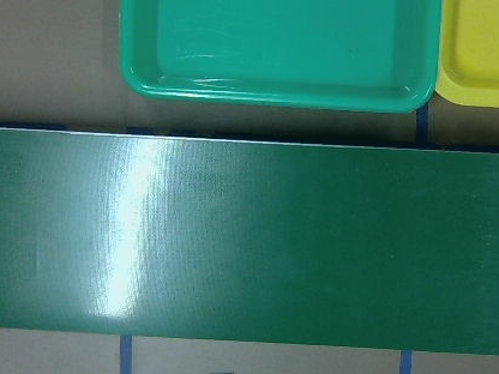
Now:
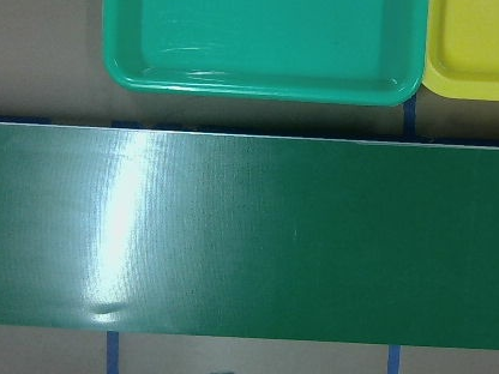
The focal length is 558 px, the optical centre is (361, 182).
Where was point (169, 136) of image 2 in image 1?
[180, 142]
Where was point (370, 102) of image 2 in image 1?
[383, 109]
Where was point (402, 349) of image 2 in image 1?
[414, 355]
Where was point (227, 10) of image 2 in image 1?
[241, 18]
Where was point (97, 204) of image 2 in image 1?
[113, 209]
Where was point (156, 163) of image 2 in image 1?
[167, 169]
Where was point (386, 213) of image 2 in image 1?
[400, 220]
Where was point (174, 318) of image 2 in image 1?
[188, 323]
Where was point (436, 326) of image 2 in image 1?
[449, 332]
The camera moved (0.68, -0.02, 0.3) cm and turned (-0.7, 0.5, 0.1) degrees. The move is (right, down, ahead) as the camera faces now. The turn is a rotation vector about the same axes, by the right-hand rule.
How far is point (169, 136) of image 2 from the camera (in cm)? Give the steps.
Match in image 1: (180, 142)
Lens distortion: small
Corrected for the turn = (180, 142) rotated by (0.7, -0.5, -0.1) degrees = (174, 135)
Disparity in x = 174 − 169 = 5 px, too small to triangulate
Estimated depth ≈ 40.3 cm
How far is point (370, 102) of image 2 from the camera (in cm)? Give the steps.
Match in image 1: (383, 109)
Lens distortion: small
Corrected for the turn = (383, 109) rotated by (0.7, -0.5, -0.1) degrees = (378, 102)
Disparity in x = 378 − 370 = 8 px, too small to triangulate
Estimated depth ≈ 43.2 cm
